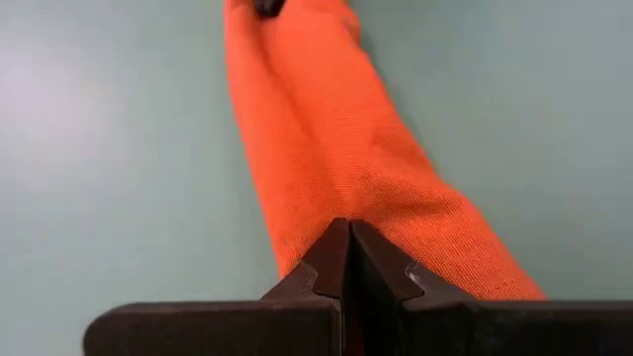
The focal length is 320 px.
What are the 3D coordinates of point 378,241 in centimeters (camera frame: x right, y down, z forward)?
(1.6, 1.7, 8.7)

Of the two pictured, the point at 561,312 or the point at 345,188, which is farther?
the point at 345,188

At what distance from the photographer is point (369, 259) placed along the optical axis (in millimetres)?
79

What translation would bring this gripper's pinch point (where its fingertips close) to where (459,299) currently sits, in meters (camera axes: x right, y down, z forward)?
(0.016, 0.003, -0.051)

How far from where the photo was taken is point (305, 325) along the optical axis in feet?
0.117

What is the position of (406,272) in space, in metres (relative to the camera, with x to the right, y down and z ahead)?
(0.019, 0.020, 0.069)

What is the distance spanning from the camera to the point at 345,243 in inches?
3.40

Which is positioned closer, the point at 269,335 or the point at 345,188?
the point at 269,335

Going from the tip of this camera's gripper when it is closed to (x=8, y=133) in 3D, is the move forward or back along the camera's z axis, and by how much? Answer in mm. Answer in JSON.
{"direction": "forward", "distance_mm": 74}

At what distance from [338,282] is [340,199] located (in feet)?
0.166

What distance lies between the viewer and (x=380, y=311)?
7.2 cm

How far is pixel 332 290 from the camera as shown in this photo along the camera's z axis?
2.44 inches

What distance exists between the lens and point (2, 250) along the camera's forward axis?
0.524 feet

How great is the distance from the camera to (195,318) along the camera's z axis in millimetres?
36

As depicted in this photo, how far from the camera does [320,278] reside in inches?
2.61

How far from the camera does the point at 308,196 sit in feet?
0.369

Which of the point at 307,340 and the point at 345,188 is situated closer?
the point at 307,340

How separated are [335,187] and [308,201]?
1.1 centimetres

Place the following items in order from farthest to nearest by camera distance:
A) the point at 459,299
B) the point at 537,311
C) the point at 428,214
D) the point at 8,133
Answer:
the point at 8,133 → the point at 428,214 → the point at 459,299 → the point at 537,311

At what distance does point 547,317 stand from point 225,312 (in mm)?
36

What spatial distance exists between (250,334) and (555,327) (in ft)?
0.113

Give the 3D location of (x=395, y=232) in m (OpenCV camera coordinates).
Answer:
(0.026, 0.018, 0.109)

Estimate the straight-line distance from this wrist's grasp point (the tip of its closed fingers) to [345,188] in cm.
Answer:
1.7

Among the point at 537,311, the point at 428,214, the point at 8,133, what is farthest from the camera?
the point at 8,133

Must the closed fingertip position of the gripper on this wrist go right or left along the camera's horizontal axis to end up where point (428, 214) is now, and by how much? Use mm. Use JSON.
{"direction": "right", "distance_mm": 27}

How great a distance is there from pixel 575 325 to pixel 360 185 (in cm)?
7.9

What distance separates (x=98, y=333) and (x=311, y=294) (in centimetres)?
3.4
